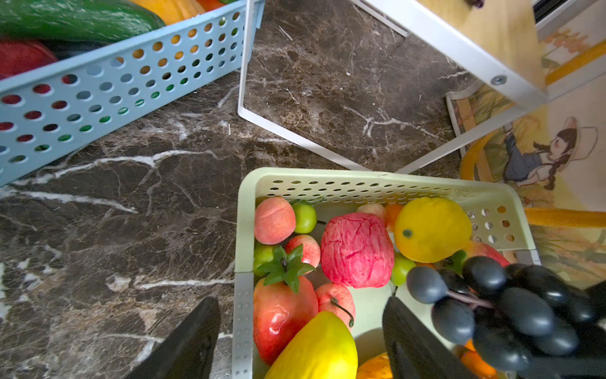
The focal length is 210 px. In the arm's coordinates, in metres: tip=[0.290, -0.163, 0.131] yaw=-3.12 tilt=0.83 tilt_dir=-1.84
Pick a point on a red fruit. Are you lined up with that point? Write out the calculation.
Red fruit: at (285, 309)
Where the gripper would land, going straight down: (267, 292)
Error right in the image ≈ 0.013 m
Error up in the image ≈ -0.011 m
Image right, in the arm's axes = (cos(yaw), sin(yaw)) = (cos(-3.12), sin(-3.12)) = (-1.000, -0.022)
Image up, in the arm's axes = (-sin(yaw), cos(yaw)) = (0.022, -1.000)
Move = error right * image right + error up * image up = 0.013 * (-1.000, -0.022) + (-0.011) * (0.022, -1.000) = (-0.013, 0.011) m
Goal = tip + move = (0.290, -0.163) + (-0.013, 0.011) = (0.277, -0.152) m
Distance to move = sqrt((-0.013)^2 + 0.011^2) = 0.017 m
Lined up (within 0.02 m)? 0.017 < 0.02, so yes
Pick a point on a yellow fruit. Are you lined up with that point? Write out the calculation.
Yellow fruit: at (432, 231)
Where the gripper would land, going straight down: (267, 292)
Error right in the image ≈ 0.123 m
Error up in the image ≈ 0.042 m
Image right, in the arm's axes = (cos(yaw), sin(yaw)) = (cos(-3.12), sin(-3.12)) = (-1.000, -0.022)
Image up, in the arm's axes = (-sin(yaw), cos(yaw)) = (0.022, -1.000)
Move = error right * image right + error up * image up = 0.123 * (-1.000, -0.022) + 0.042 * (0.022, -1.000) = (-0.122, -0.045) m
Goal = tip + move = (0.290, -0.163) + (-0.122, -0.045) = (0.168, -0.208) m
Distance to move = sqrt((-0.122)^2 + (-0.045)^2) = 0.130 m
Lined up (within 0.02 m)? 0.130 >= 0.02, so no
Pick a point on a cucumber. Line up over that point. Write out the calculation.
Cucumber: at (108, 21)
Where the gripper would land, going straight down: (267, 292)
Error right in the image ≈ -0.120 m
Error up in the image ≈ 0.159 m
Image right, in the arm's axes = (cos(yaw), sin(yaw)) = (cos(-3.12), sin(-3.12)) = (-1.000, -0.022)
Image up, in the arm's axes = (-sin(yaw), cos(yaw)) = (0.022, -1.000)
Move = error right * image right + error up * image up = -0.120 * (-1.000, -0.022) + 0.159 * (0.022, -1.000) = (0.123, -0.156) m
Goal = tip + move = (0.290, -0.163) + (0.123, -0.156) = (0.413, -0.319) m
Distance to move = sqrt(0.123^2 + (-0.156)^2) = 0.199 m
Lined up already (within 0.02 m)? 0.199 >= 0.02, so no
